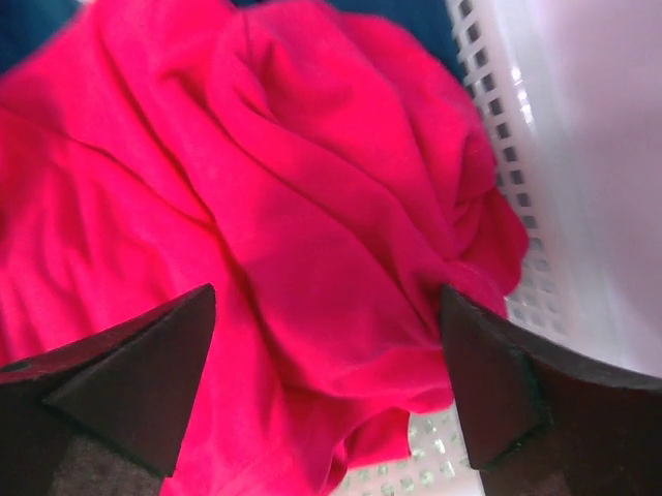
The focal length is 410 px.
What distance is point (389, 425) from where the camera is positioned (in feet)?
0.703

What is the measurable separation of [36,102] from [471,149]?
185mm

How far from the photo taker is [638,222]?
5.45 inches

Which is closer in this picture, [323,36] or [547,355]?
[547,355]

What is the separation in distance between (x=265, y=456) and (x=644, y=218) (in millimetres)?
162

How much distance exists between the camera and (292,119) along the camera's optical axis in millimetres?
147

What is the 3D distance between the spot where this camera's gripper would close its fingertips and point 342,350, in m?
0.022

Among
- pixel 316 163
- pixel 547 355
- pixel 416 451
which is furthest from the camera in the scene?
pixel 416 451

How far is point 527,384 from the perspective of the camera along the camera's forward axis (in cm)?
7.5

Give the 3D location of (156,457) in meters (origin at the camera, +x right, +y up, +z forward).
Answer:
(-0.045, -0.053, 0.100)

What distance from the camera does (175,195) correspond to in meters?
0.169

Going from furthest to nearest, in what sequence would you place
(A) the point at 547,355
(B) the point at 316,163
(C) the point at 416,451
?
(C) the point at 416,451, (B) the point at 316,163, (A) the point at 547,355

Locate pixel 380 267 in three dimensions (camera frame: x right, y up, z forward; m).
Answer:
(0.015, -0.008, 0.153)

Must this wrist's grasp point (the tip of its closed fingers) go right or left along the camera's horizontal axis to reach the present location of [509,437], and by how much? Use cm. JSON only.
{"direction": "right", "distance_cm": 4.0}

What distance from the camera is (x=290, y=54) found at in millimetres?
140

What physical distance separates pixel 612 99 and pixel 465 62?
65mm

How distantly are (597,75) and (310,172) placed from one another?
0.100 m

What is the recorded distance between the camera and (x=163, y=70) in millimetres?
144

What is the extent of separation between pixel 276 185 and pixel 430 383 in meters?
0.100

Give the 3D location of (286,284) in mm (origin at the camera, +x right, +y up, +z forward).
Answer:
(-20, -14, 150)

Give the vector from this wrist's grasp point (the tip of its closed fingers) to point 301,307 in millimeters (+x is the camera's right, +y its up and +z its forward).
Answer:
(-9, -4, 3)

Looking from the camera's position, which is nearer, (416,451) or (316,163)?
(316,163)

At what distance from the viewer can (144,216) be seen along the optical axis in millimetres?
174

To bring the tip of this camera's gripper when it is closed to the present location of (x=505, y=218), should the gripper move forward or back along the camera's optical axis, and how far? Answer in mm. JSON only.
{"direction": "forward", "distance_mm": 31}

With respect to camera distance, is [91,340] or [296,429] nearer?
[91,340]

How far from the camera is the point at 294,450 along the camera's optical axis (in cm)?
16.2

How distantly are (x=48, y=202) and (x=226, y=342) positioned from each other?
0.334ft
